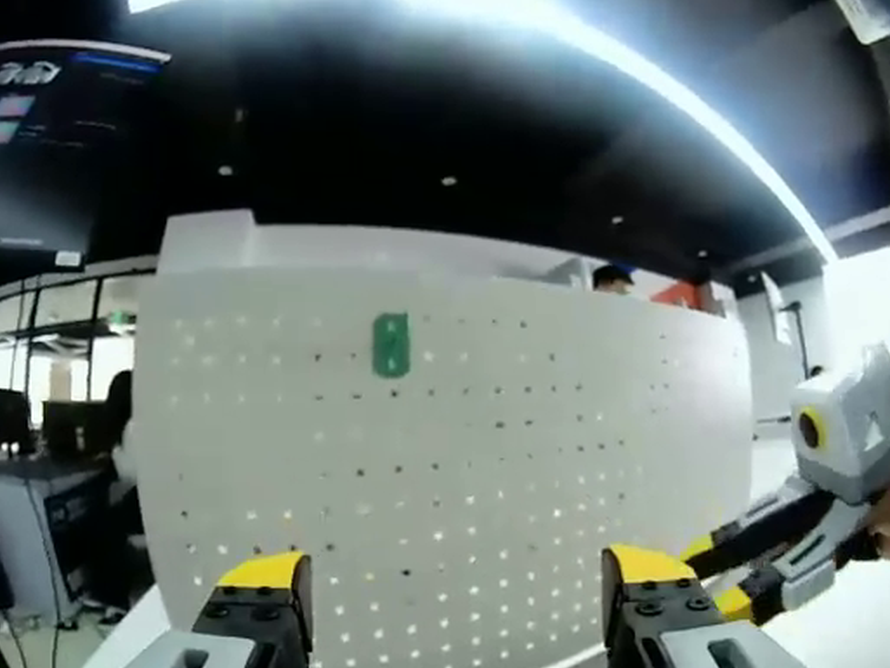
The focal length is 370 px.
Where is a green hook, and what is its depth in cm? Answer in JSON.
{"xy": [391, 342], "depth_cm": 24.9}
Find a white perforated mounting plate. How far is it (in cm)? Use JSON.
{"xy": [445, 479], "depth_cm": 25.4}
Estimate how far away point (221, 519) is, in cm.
19.8
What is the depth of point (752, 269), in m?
3.586
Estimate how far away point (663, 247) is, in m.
3.211
